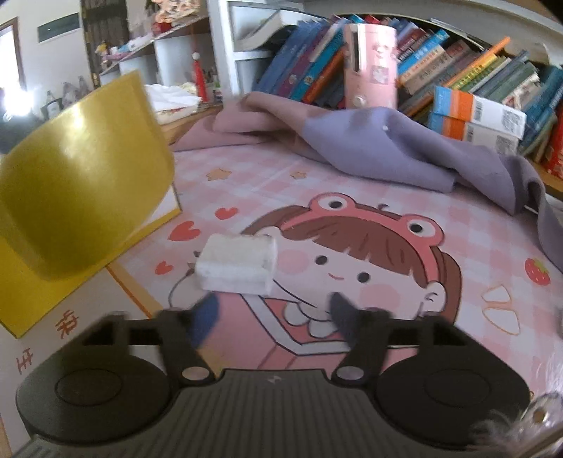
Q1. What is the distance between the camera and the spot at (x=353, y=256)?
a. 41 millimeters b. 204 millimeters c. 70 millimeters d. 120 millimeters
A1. b.

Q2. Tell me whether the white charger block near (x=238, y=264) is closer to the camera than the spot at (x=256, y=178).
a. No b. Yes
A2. b.

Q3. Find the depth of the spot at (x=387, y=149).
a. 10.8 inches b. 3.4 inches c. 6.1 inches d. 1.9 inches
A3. a.

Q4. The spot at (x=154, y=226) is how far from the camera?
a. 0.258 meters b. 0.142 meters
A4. a.

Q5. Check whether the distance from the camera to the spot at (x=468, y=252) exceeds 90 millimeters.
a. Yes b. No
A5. a.

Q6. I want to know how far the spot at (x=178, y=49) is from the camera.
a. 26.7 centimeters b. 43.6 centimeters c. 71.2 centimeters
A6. c.

